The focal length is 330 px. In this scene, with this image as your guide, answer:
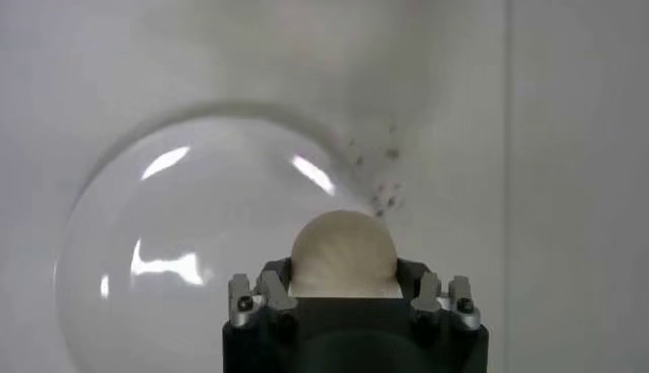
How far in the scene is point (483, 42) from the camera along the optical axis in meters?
0.382

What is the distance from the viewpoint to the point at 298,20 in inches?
13.58

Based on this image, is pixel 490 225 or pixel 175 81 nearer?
pixel 175 81

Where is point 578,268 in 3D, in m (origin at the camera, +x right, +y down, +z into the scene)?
(0.273, 0.087, 0.359)

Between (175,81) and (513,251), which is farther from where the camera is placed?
(513,251)

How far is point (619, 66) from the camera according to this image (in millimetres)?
341

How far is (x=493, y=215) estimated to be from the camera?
0.391m

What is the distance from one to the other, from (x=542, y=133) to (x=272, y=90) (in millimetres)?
313

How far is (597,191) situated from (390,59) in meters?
0.263

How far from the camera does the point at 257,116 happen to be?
0.331 m

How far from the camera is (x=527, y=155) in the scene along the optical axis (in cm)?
39.6

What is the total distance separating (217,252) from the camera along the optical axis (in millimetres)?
335

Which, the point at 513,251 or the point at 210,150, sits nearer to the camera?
the point at 210,150

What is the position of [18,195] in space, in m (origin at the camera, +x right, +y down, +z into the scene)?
(-0.287, 0.007, 0.305)

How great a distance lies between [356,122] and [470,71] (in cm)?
14.8

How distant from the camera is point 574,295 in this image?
1.185ft

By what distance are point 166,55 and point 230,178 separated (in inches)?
5.34

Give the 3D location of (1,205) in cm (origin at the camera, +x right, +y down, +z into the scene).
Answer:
(-30.0, 1.6, 30.3)

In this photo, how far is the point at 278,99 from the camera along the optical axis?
0.344m

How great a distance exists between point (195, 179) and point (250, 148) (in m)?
0.063

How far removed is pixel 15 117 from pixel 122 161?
106 millimetres
